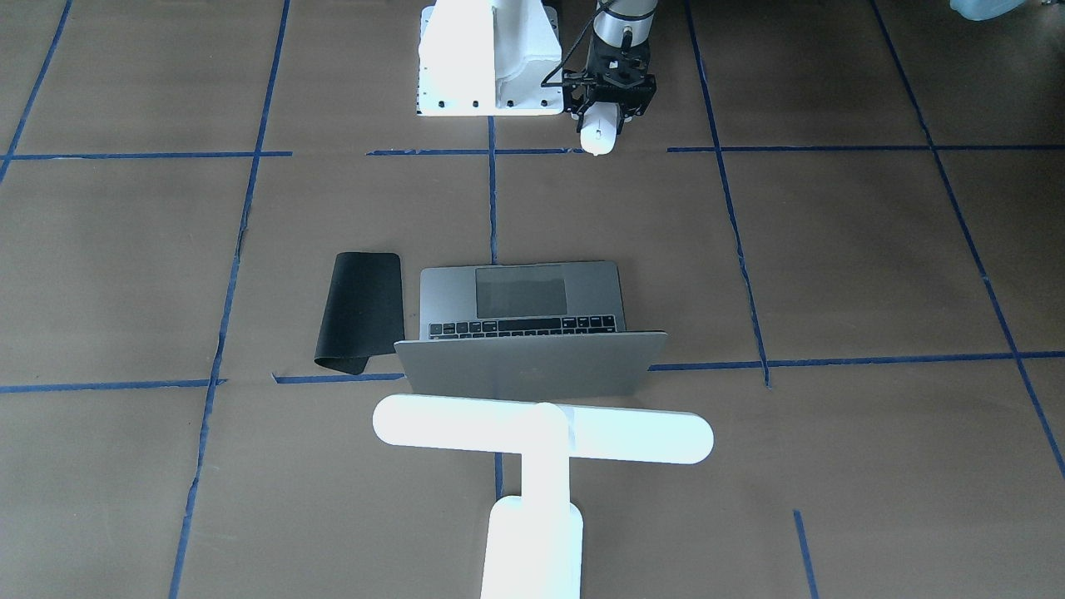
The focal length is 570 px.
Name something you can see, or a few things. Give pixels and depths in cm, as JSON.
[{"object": "white desk lamp", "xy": [534, 542], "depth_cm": 42.2}]
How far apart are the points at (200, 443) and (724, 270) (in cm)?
80.9
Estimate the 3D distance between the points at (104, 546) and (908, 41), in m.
1.604
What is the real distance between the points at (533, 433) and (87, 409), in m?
0.692
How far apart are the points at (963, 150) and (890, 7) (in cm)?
37.6
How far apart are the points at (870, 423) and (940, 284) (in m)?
0.281
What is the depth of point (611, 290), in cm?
88.8
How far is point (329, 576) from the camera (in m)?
0.722
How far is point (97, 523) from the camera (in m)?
0.733
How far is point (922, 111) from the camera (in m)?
1.078
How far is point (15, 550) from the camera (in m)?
0.716
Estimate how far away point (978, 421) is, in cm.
84.2
